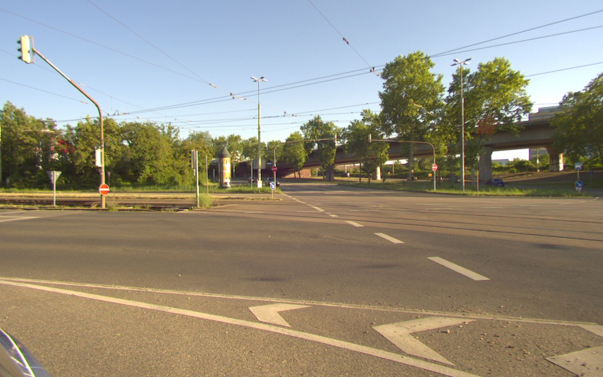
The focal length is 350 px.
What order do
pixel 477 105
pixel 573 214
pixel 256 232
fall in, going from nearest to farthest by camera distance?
1. pixel 256 232
2. pixel 573 214
3. pixel 477 105

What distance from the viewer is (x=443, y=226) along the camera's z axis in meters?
11.3

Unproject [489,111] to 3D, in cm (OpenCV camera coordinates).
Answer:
(2472, -985, 4589)

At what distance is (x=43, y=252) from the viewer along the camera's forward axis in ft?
24.2

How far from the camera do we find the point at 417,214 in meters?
15.3

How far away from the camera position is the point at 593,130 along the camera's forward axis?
2191 inches

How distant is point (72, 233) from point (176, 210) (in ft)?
27.4

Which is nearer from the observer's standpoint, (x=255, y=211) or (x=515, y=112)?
(x=255, y=211)

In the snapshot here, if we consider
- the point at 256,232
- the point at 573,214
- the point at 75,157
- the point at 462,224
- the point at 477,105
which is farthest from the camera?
the point at 75,157

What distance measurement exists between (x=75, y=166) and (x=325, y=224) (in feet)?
173

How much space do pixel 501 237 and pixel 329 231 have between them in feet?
14.0

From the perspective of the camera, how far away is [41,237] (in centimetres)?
943

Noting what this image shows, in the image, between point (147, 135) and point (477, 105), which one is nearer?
point (477, 105)

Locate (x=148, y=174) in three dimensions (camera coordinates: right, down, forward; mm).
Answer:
(-27625, -2385, 62001)

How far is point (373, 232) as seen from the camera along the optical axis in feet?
31.1

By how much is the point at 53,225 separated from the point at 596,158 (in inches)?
2577

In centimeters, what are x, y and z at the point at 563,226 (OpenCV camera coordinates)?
(796, 110, 1072)

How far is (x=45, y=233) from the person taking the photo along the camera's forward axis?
399 inches

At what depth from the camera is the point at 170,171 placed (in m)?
63.1

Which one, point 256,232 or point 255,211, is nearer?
point 256,232

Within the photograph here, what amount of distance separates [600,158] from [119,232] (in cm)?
6375

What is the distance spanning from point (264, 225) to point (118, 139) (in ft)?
201

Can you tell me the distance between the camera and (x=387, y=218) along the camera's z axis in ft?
45.5
